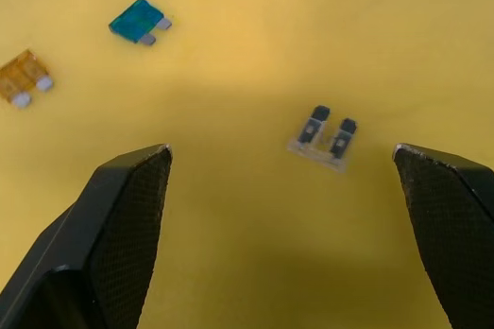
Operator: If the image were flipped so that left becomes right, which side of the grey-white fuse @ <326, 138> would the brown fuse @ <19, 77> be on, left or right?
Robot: right
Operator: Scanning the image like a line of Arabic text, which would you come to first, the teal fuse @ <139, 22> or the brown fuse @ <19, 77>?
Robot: the teal fuse
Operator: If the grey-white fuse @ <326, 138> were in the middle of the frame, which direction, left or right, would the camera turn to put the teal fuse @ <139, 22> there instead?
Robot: left
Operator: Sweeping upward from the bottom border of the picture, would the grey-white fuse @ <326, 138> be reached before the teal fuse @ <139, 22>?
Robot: yes
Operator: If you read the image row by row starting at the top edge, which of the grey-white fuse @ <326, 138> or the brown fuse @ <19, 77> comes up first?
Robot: the brown fuse
